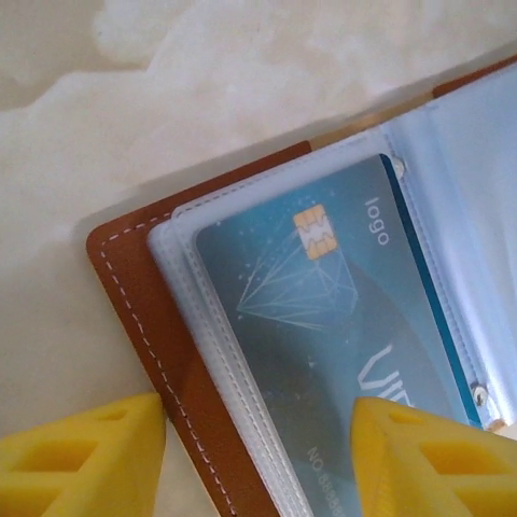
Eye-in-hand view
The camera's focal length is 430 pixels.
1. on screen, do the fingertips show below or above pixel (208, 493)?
The fingertips appear above pixel (208, 493) in the image.
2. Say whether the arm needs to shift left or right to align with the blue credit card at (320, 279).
I'm going with right.
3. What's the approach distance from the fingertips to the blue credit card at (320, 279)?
About 1.8 cm, forward only.
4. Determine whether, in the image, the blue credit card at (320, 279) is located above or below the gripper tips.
The blue credit card at (320, 279) appears above the gripper tips in the image.
